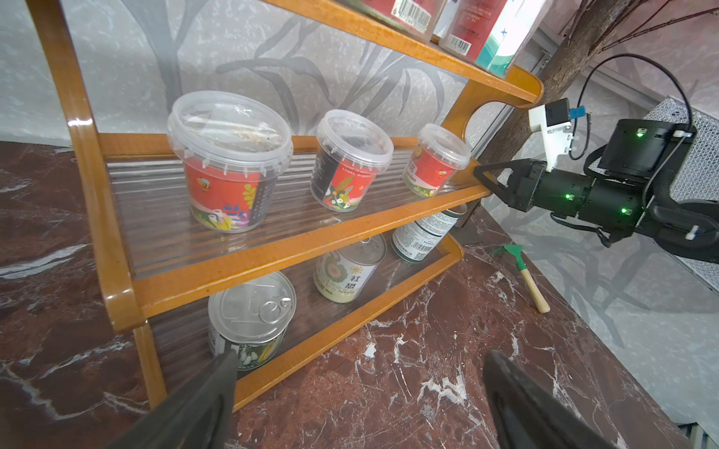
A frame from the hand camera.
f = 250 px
Would a 30 centimetres advance of the TCP along its approach vector fall short of the tall can at (345, 267)? (yes/no)
no

The gripper must shift which way to line up with the tall can at (345, 267), left or right? Use a full sentence.
Horizontally, the tall can at (345, 267) is offset from the gripper to the left.

